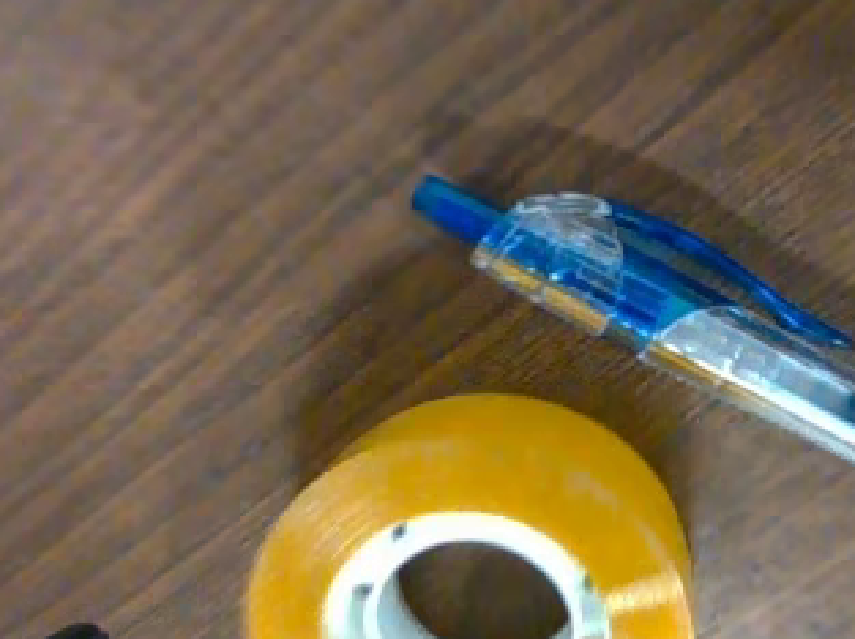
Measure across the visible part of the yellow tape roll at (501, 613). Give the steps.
Real span ~ 5.5 cm
Edge pixels: (247, 613), (689, 613)
Span in the image = 689 - 247 = 442 px
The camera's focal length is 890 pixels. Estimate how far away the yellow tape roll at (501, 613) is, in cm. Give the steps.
Depth = focal length * real span / span in the image = 890 * 5.5 / 442 = 11.1 cm
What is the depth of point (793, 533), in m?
0.122
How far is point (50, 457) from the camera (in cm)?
13.4
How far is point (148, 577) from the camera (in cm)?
13.7
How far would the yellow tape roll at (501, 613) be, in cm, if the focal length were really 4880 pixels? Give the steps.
Depth = focal length * real span / span in the image = 4880 * 5.5 / 442 = 60.7 cm
